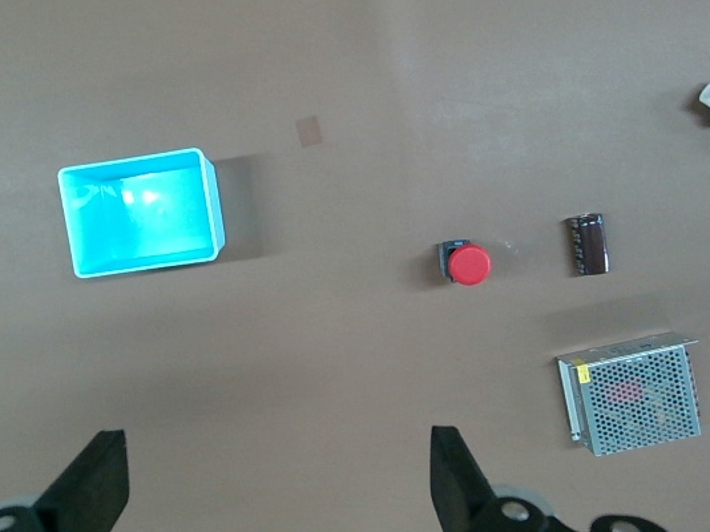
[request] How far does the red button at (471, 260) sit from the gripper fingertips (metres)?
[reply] 0.354 m in a straight line.
